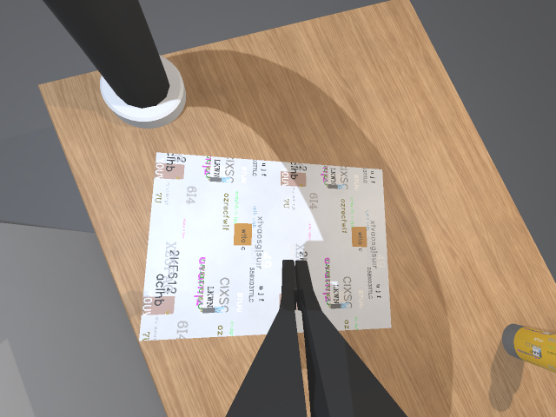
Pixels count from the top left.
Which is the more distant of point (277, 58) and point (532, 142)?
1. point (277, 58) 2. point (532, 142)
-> 2
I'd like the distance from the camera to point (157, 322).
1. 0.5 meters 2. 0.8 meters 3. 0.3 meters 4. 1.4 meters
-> 3
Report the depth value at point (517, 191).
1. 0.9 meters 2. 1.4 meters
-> 2
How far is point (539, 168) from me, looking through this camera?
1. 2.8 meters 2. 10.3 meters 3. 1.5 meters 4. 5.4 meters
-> 3
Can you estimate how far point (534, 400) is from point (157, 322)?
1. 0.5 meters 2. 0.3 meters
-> 1
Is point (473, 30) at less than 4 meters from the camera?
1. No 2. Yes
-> 2
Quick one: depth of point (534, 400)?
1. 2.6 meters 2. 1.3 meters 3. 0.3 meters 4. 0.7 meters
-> 3
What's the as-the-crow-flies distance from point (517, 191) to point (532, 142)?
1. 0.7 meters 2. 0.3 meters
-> 2
